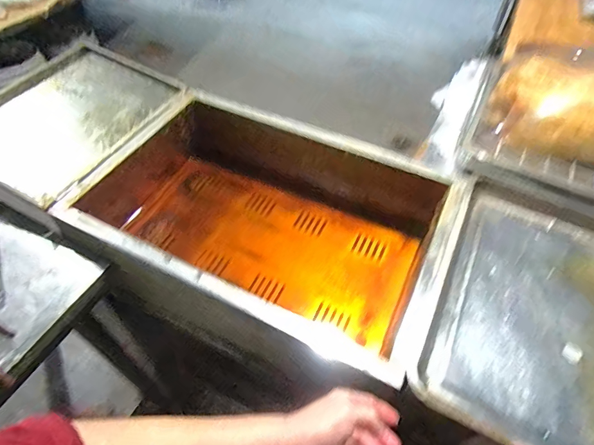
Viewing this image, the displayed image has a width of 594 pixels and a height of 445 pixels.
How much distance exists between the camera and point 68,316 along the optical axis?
24.01 inches

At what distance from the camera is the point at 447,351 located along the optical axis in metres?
0.548

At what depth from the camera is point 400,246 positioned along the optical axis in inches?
32.40

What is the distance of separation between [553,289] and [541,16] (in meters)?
0.929

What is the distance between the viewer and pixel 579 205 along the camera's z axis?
690 mm

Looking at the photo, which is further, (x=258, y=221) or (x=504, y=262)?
(x=258, y=221)

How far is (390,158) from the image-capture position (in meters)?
0.764

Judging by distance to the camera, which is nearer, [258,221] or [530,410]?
[530,410]

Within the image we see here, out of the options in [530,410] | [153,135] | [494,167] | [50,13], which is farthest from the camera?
[50,13]

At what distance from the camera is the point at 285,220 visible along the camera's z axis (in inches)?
33.50

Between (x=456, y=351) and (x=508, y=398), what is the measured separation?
0.078m

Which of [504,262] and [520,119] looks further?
[520,119]

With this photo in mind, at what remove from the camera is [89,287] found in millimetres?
635

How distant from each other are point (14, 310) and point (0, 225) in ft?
0.583

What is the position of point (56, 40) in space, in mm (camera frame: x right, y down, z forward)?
(-1174, -889, 1861)

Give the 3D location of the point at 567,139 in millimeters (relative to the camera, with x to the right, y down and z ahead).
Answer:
(511, -157, 769)

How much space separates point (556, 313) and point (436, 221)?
0.216 m

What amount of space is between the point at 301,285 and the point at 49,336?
42.7cm

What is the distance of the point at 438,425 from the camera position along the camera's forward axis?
1009 millimetres

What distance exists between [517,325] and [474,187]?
24.1cm

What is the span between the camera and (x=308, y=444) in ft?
1.243

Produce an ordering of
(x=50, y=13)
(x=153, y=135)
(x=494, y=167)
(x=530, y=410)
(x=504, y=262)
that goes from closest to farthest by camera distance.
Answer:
(x=530, y=410) → (x=504, y=262) → (x=494, y=167) → (x=153, y=135) → (x=50, y=13)

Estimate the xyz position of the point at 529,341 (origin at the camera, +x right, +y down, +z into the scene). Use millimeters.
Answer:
(321, 166, 565)
